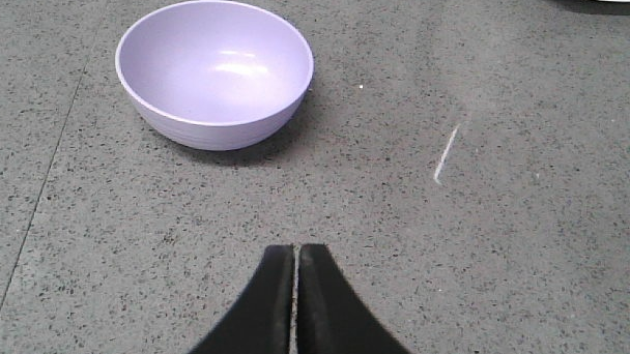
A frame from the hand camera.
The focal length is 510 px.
Should the TCP slide left or right to align with the bowl at (213, 71)?
Left.
Advance the TCP 40 centimetres along its approach direction: would it remain short of the bowl at (213, 71)?
No.
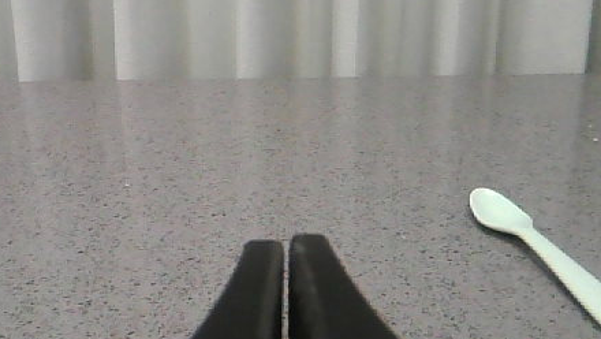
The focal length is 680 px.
Should the TCP slide left or right to align with the spoon at (492, 208)?
Right.
Advance the TCP 10 centimetres along its approach direction: would it remain short of the spoon at (492, 208)?
Yes.
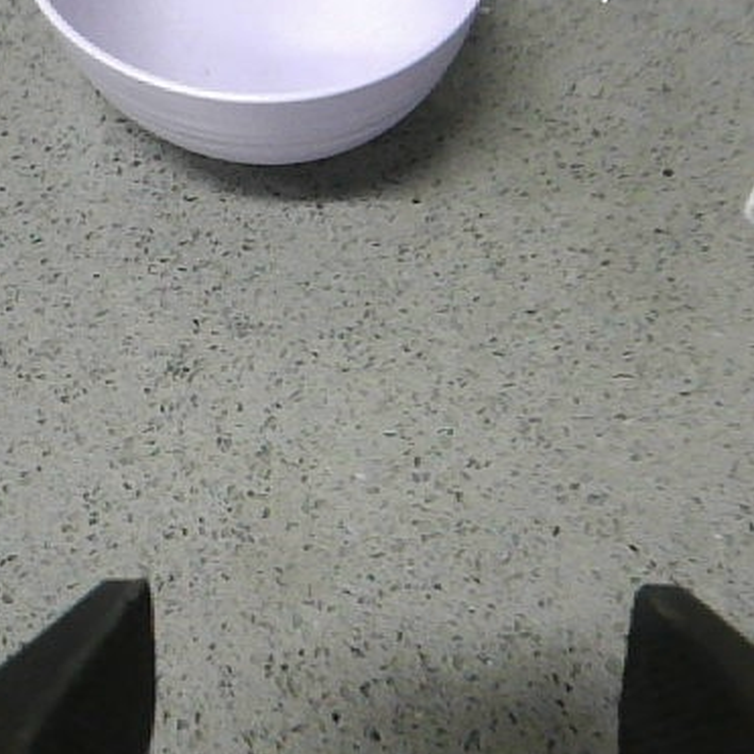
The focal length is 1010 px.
Should the TCP slide left or right to align with the bowl at (250, 55)?
Left.
Advance the TCP 10 centimetres along its approach direction: would it remain short of the bowl at (250, 55)?
Yes.
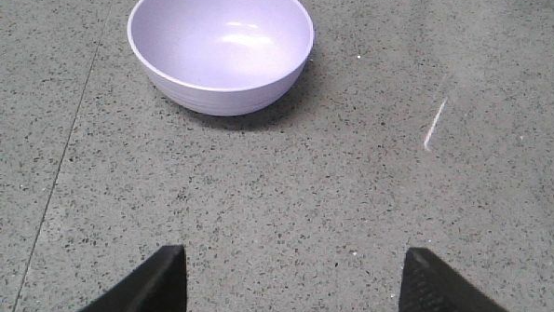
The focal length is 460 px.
Should the TCP slide left or right to align with the bowl at (220, 40)?
Left.
Advance the TCP 20 centimetres along its approach direction: would it remain short of the bowl at (220, 40)?
Yes.
